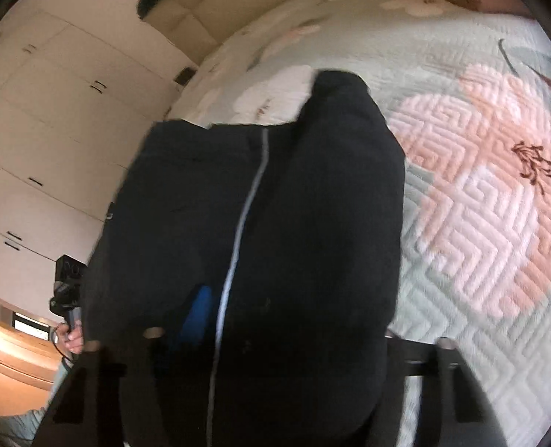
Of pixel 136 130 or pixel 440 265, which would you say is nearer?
pixel 440 265

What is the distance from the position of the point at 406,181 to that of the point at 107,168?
170.9 centimetres

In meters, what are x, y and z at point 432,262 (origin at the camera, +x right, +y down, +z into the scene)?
(0.090, 0.021, 0.106)

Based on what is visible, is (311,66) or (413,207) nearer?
(413,207)

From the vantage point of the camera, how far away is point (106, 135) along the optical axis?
4.000 ft

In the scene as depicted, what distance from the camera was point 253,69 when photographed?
0.44 meters

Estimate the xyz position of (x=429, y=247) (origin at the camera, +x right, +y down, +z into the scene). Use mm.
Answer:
(90, 13, 110)

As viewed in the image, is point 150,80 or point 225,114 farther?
point 150,80

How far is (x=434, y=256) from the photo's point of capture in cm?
10.6

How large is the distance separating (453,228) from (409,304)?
51 mm

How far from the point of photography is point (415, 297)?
0.345 ft

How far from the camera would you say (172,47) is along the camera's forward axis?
1.29 meters

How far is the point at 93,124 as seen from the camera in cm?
112.5

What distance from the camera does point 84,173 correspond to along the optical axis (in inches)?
42.89

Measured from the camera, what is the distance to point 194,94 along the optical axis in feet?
2.44

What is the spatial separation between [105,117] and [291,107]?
1722mm

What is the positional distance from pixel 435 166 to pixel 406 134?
0.04 m
